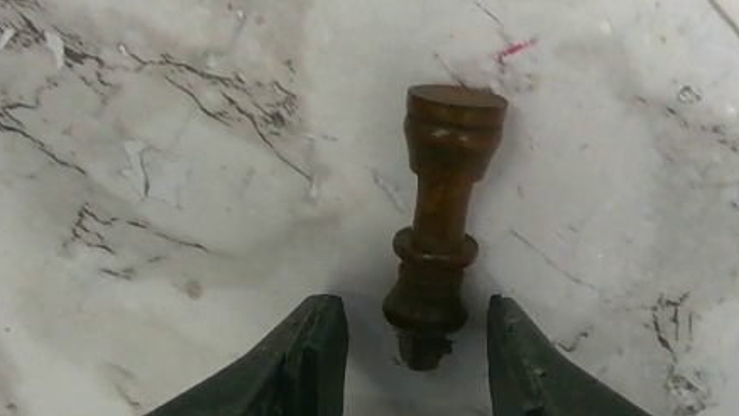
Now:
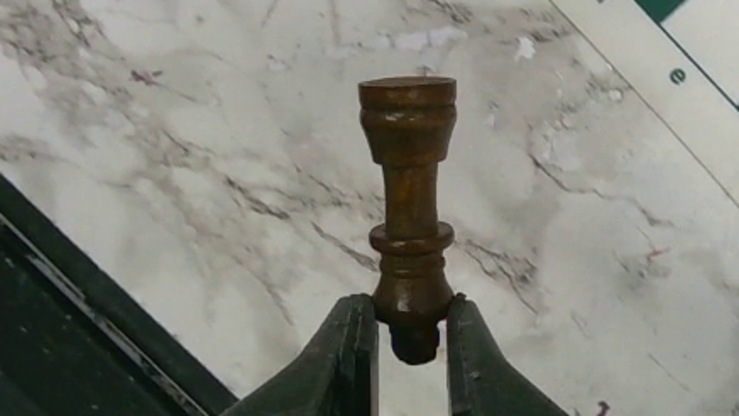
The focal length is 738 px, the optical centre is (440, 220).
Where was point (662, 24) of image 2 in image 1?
out of view
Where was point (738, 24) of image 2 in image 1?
out of view
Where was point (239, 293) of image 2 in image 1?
out of view
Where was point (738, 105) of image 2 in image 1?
out of view
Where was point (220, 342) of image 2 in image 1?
out of view
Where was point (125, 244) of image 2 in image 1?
out of view
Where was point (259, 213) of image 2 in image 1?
out of view
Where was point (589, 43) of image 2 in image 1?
out of view
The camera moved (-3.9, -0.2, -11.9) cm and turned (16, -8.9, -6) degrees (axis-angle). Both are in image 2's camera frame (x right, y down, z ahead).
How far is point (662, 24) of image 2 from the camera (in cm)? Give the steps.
In image 1: out of view, so can't triangulate
Depth by eye ≈ 24.7 cm
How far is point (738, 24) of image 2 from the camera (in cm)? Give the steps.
In image 1: out of view, so can't triangulate
Depth by eye ≈ 24.1 cm
